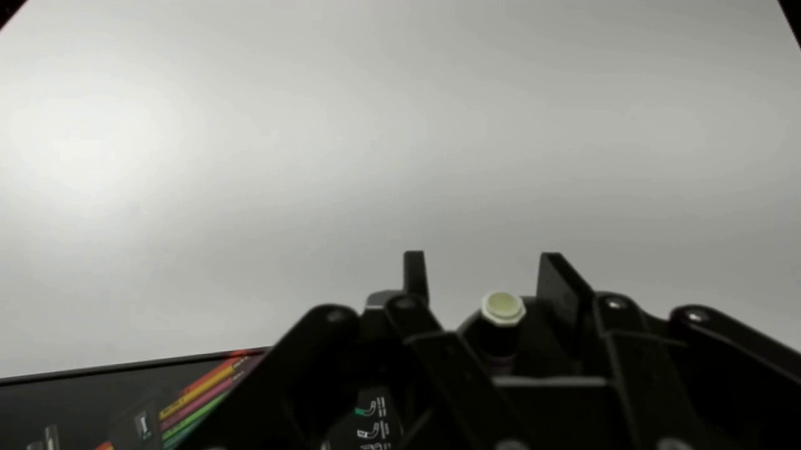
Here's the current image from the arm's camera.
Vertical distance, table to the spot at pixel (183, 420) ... 37 millimetres
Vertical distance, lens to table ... 292 millimetres
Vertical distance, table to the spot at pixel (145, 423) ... 36 millimetres
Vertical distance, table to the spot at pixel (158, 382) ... 35 millimetres
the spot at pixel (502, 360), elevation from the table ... 123 millimetres
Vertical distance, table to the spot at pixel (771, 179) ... 0 millimetres
